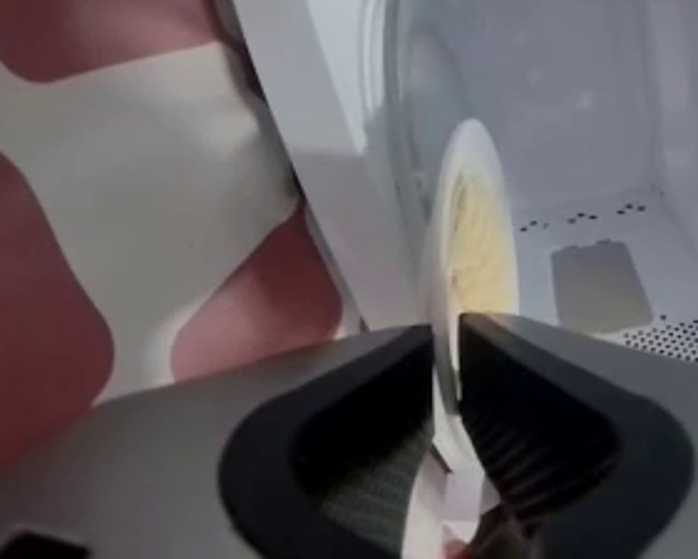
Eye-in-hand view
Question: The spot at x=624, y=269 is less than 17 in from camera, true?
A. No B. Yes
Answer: B

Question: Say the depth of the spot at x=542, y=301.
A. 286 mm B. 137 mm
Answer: A

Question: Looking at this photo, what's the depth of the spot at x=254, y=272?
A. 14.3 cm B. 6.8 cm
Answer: A

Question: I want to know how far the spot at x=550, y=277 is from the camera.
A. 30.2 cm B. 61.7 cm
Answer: A

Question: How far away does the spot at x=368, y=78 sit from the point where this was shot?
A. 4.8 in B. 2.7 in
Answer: A

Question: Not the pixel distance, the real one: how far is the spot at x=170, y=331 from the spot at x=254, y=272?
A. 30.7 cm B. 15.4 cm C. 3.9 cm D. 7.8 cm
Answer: C

